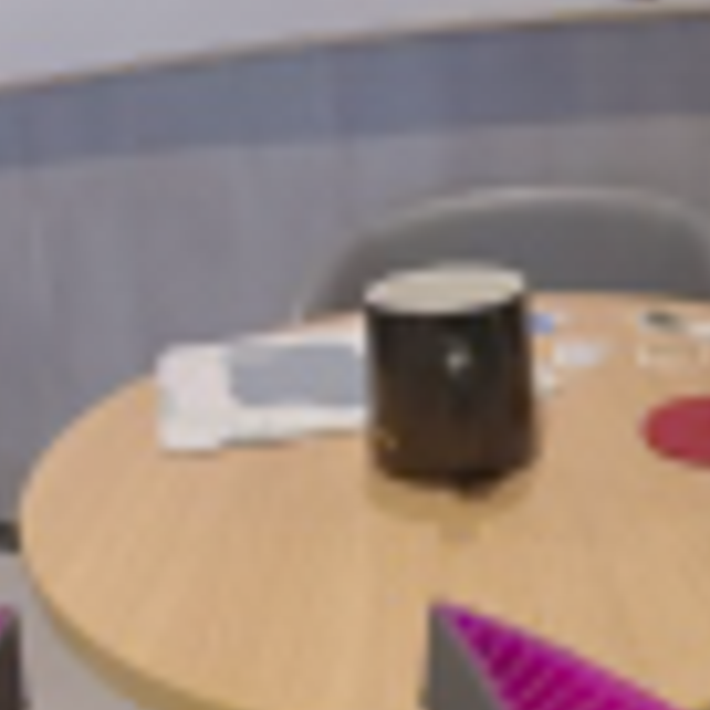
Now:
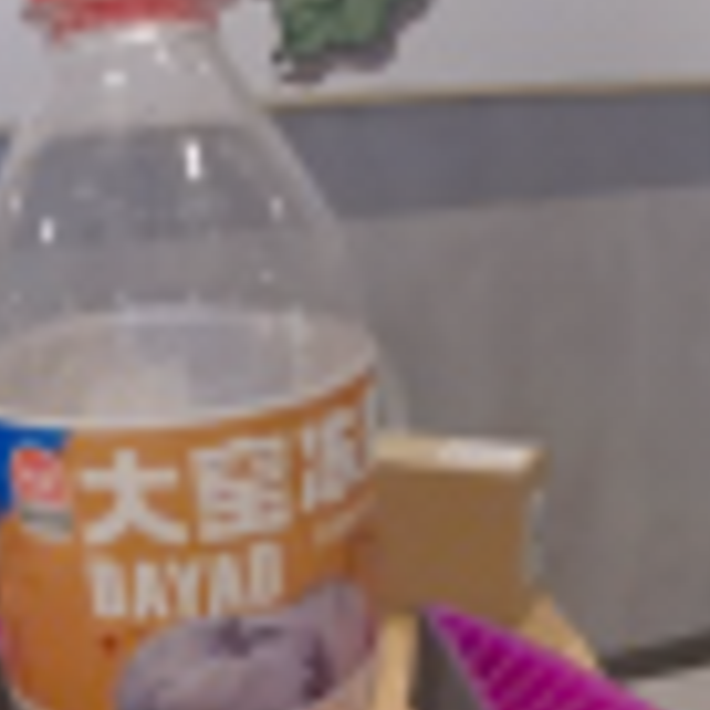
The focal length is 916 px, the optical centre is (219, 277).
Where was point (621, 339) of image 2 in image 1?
out of view
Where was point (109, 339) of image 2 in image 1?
out of view
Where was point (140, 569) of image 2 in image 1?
out of view
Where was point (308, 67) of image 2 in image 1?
out of view
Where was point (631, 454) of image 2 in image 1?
out of view
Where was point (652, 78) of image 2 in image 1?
out of view
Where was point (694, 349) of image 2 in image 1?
out of view
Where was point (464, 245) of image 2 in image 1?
out of view
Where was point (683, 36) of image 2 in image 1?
out of view
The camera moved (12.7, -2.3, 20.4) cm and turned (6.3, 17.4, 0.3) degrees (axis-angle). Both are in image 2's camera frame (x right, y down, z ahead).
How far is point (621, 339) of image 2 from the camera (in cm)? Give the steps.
Match in image 1: out of view, so can't triangulate
Estimated depth ≈ 134.4 cm
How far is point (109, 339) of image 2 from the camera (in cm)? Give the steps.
Match in image 1: out of view, so can't triangulate
Estimated depth ≈ 10.8 cm
